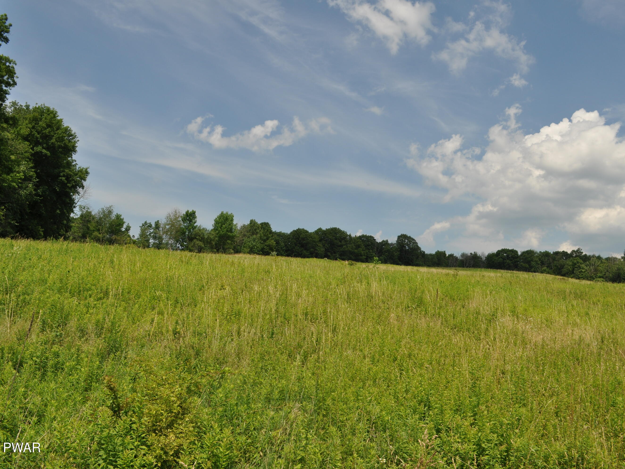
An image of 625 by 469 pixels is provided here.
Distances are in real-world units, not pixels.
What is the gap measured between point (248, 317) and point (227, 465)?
4.30m

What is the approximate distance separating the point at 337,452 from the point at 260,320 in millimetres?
4210

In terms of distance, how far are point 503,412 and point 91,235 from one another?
75.4m

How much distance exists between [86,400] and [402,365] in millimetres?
4423

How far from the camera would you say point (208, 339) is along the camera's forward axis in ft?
20.1

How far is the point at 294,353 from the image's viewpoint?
6.02m

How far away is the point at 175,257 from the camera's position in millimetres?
11687

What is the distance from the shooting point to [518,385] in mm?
5303

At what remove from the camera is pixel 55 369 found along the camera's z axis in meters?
4.69

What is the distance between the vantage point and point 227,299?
8073 mm

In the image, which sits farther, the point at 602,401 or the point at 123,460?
the point at 602,401

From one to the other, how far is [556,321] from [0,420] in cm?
1147

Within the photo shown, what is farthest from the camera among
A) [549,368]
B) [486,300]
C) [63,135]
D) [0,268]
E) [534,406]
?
[63,135]

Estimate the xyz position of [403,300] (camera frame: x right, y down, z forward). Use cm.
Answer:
(265, 193, 970)

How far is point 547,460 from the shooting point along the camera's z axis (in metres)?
3.56

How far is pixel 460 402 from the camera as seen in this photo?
4379mm

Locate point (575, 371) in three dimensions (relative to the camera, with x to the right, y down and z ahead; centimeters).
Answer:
(491, 256, 621)

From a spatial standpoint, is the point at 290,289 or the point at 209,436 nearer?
the point at 209,436

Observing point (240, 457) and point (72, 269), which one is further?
point (72, 269)

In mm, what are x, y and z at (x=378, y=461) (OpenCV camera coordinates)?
(658, 2275, 3332)

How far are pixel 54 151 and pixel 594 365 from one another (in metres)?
45.0

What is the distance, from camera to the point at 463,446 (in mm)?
3560

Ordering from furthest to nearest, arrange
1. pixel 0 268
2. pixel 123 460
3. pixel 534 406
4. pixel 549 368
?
1. pixel 0 268
2. pixel 549 368
3. pixel 534 406
4. pixel 123 460
